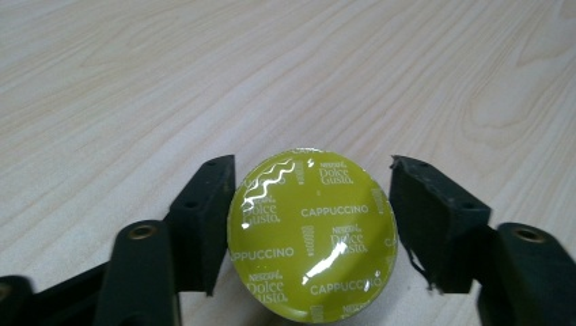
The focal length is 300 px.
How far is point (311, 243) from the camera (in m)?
0.074
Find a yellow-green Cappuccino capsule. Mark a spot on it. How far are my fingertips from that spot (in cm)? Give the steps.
Where the fingertips would meet: at (313, 182), depth ≈ 11.4 cm
Yellow-green Cappuccino capsule: at (313, 238), depth ≈ 7.5 cm
Forward = object depth − fingertip depth = 7.5 − 11.4 = -3.9 cm
Right of the fingertips ≈ -0.3 cm
Down from the fingertips ≈ 1.2 cm
Total distance = √(forward² + right² + down²) = √((-3.9)² + (-0.3)² + 1.2²) = 4.1 cm
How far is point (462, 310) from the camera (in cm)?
11.9
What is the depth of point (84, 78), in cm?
15.4
